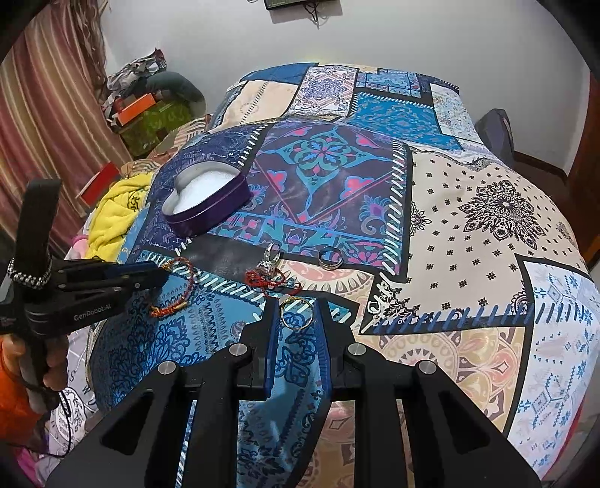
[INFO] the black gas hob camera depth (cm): not visible
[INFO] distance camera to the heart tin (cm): 22
